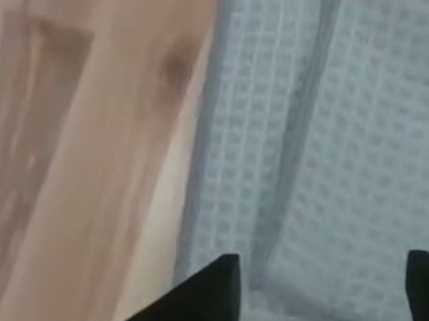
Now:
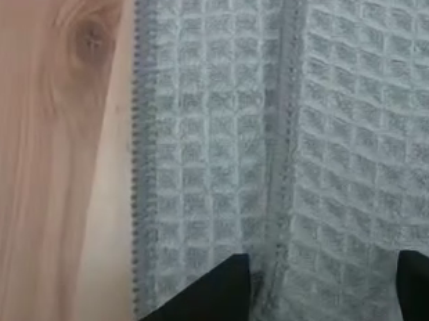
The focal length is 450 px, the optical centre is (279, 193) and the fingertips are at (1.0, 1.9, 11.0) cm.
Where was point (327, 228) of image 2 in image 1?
[313, 221]
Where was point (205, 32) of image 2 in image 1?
[254, 76]
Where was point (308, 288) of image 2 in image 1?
[293, 256]
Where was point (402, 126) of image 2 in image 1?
[374, 161]
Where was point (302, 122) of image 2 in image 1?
[306, 147]
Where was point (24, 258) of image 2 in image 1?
[111, 207]
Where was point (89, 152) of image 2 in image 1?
[163, 145]
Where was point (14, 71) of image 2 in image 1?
[123, 82]
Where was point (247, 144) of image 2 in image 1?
[268, 156]
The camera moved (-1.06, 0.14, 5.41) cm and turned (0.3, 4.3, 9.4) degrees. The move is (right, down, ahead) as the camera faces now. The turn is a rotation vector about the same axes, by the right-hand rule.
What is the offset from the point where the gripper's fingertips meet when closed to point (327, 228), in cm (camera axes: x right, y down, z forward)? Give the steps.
In image 1: (313, 221)
Lens distortion: small
With the camera's turn undone = (313, 221) rotated by (-0.3, -4.3, -9.4) degrees = (284, 220)
Shift in x = 284 − 327 = -43 px
Pixels from centre = 284 − 279 = 5 px
Depth = (focal length × move right − pixels from centre × move ahead) ÷ shift = (450 × (-1.06) − 5 × 5.41) ÷ (-43) = (-477 − 27.05) ÷ (-43) = -504.05 ÷ (-43) = 11.7 cm
Right of the camera = (x − centre x) × depth ÷ focal length = (327 − 279) × 11.7 ÷ 450 = 1.2 cm
Down from the camera = (y − centre y) × depth ÷ focal length = (228 − 193) × 11.7 ÷ 450 = 0.9 cm
From the fingertips = (right, down, depth) − fingertips = (1.2, 0.9, 11.7) − (1.0, 1.9, 11.0) = (0.2, -1.0, 0.7) cm
Between the fingers? maybe
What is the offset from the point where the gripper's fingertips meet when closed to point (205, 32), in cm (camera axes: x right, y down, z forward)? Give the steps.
In image 1: (254, 76)
Lens distortion: small
With the camera's turn undone = (254, 76) rotated by (-0.3, -4.3, -9.4) degrees = (201, 86)
Shift in y = 86 − 32 = 54 px
Pixels from centre = 86 − 193 = -107 px
Depth = (focal length × move down − pixels from centre × move ahead) ÷ shift = (450 × 0.14 − (-107) × 5.41) ÷ 54 = (63 − (-578.87)) ÷ 54 = 641.87 ÷ 54 = 11.9 cm
Right of the camera = (x − centre x) × depth ÷ focal length = (205 − 279) × 11.9 ÷ 450 = -2.0 cm
Down from the camera = (y − centre y) × depth ÷ focal length = (32 − 193) × 11.9 ÷ 450 = -4.3 cm
From the fingertips = (right, down, depth) − fingertips = (-2.0, -4.3, 11.9) − (1.0, 1.9, 11.0) = (-3.0, -6.2, 0.9) cm
Between the fingers? no
